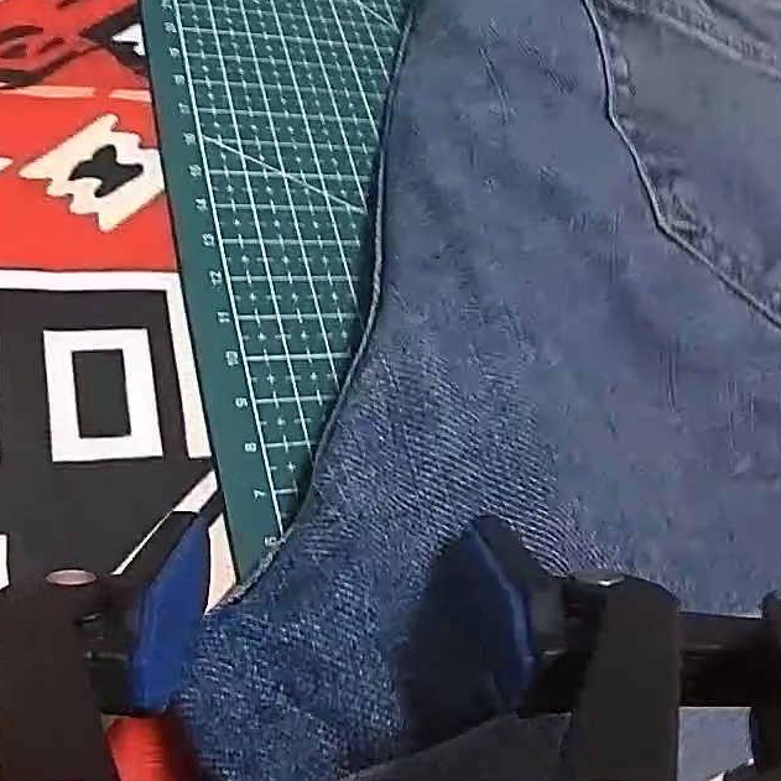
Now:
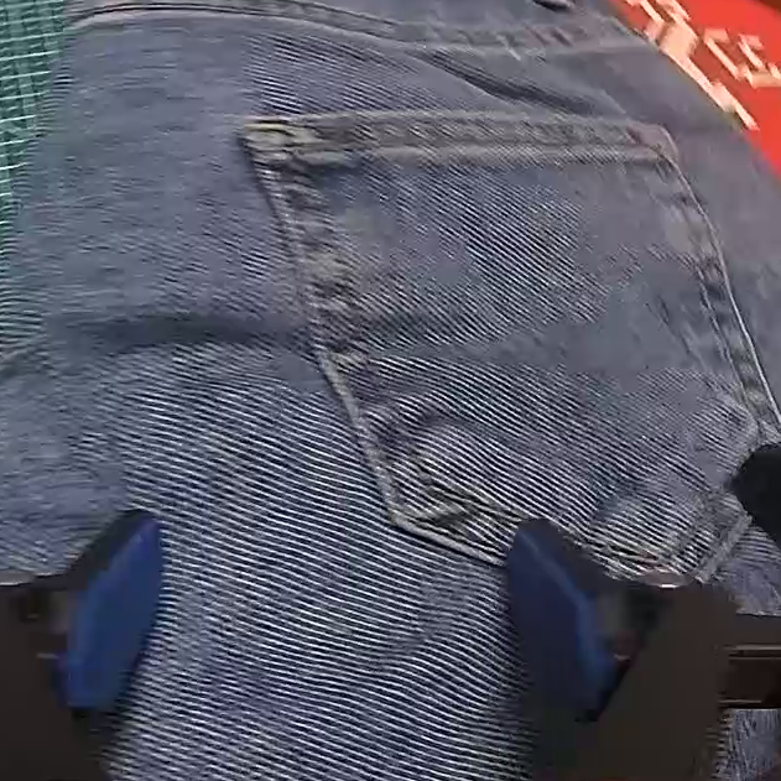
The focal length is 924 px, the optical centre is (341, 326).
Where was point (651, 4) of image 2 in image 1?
out of view
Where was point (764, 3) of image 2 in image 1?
out of view
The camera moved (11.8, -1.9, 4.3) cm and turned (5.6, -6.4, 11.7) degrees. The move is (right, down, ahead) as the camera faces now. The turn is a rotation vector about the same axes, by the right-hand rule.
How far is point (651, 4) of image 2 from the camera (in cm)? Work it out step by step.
Same point in image 1: out of view, so can't triangulate
Estimated depth ~ 35.3 cm
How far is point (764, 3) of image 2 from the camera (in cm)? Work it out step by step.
Same point in image 1: out of view, so can't triangulate
Estimated depth ~ 37.6 cm
